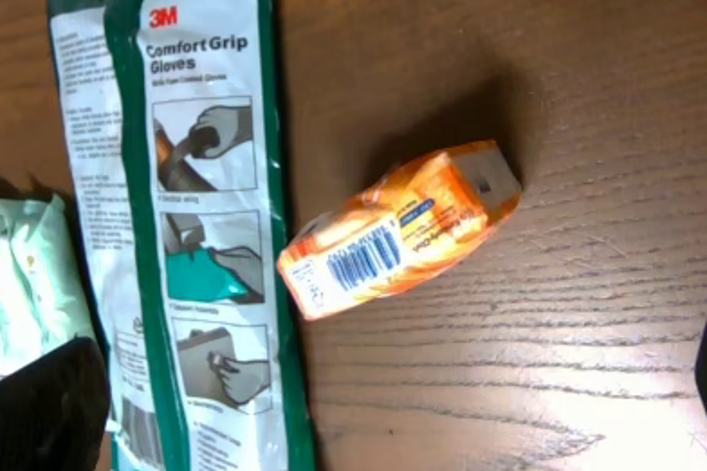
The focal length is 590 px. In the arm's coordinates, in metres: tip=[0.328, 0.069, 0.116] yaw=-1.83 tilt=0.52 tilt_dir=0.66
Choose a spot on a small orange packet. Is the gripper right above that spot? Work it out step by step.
Small orange packet: pixel (406, 228)
Going straight down, the gripper lands at: (536, 222)
Gap right in the picture ≈ -0.027 m
Gap up in the picture ≈ 0.006 m
Picture right, in the arm's axes = (cos(yaw), sin(yaw)) = (cos(-1.83), sin(-1.83)) = (-0.256, -0.967)
Picture up, in the arm's axes = (-sin(yaw), cos(yaw)) = (0.967, -0.256)
Move = gap right × picture right + gap up × picture up = -0.027 × (-0.256, -0.967) + 0.006 × (0.967, -0.256) = (0.013, 0.025) m
New position = tip + move = (0.328, 0.069) + (0.013, 0.025) = (0.341, 0.094) m
Length of the move = √(0.013² + 0.025²) = 0.028 m
Lined up (within 0.02 m)? 0.028 ≥ 0.02, so no
